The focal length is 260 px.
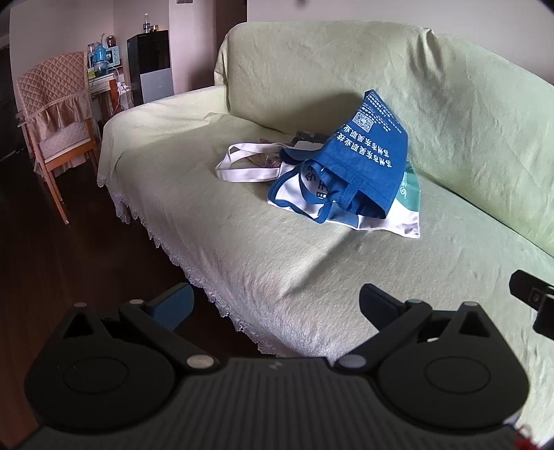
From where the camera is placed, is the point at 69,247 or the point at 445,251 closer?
the point at 445,251

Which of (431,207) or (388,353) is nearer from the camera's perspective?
(388,353)

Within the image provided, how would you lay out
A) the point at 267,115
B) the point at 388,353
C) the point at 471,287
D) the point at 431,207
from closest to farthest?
the point at 388,353, the point at 471,287, the point at 431,207, the point at 267,115

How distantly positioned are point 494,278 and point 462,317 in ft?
1.77

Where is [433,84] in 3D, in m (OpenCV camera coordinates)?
(0.442, -0.421, 0.562)

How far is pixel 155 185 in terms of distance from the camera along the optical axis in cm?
70.1

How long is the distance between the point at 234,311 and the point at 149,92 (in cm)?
216.6

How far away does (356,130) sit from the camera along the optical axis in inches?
20.88

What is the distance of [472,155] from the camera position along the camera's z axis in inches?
22.50

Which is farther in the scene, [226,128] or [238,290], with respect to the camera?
[226,128]

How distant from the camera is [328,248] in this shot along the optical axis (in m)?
0.52

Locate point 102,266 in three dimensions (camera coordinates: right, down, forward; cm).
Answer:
(-82.8, 16.4, 99.6)

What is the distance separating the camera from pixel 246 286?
19.38 inches

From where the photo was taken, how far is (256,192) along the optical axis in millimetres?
622

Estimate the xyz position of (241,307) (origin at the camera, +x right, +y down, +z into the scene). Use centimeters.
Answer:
(-8.5, 16.9, 54.8)

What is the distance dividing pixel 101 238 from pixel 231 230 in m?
1.02

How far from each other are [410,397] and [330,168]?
49.4 centimetres

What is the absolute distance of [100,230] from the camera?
46.27 inches

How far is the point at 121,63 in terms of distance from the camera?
8.076 feet

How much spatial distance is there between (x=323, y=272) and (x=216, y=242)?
234 mm

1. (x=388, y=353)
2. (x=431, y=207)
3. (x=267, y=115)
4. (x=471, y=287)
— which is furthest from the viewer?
(x=267, y=115)

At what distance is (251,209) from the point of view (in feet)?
1.91

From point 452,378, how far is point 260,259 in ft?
1.50
